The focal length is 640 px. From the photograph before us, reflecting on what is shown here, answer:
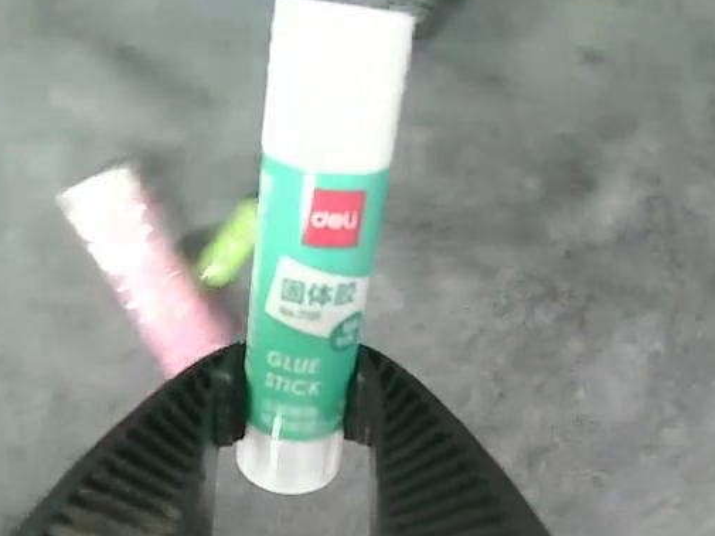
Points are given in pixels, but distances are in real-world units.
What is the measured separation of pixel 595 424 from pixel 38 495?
176mm

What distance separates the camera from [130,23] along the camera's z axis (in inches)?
6.14

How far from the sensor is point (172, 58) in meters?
0.159

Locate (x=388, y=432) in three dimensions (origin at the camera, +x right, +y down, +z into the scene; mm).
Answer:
(5, 28, 107)

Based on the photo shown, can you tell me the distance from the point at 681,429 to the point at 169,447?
0.546ft

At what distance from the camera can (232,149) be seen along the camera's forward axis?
167 mm

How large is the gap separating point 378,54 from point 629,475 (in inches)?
6.64

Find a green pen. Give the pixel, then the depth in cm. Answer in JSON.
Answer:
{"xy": [230, 241], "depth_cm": 17.0}

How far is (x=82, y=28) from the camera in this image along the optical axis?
15.6 centimetres

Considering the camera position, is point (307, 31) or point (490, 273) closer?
point (307, 31)

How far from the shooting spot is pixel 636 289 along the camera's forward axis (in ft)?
0.607

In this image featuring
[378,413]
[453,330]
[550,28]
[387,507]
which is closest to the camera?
[387,507]

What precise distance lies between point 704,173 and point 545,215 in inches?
1.67

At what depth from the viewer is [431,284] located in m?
0.182

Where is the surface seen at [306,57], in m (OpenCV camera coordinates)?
(-0.008, -0.032, 0.095)

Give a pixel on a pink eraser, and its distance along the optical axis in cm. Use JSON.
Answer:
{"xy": [145, 266], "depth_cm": 16.2}

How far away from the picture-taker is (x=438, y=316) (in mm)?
185

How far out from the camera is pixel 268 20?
157mm

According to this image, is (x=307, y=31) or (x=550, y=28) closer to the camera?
(x=307, y=31)
